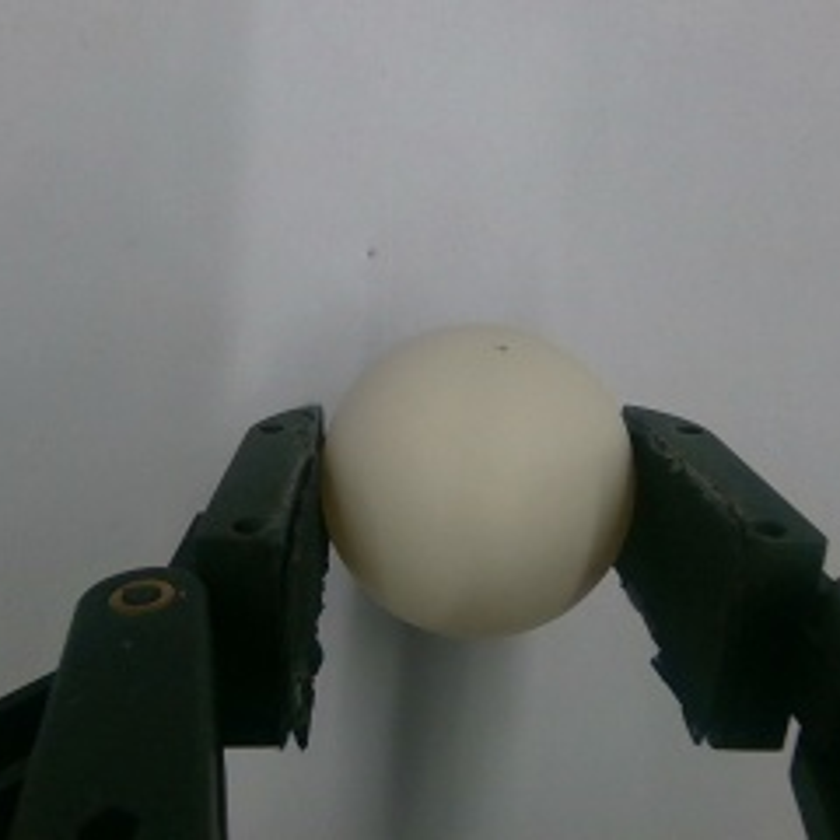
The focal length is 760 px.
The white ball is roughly 3 cm across.
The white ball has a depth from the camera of 8 cm.
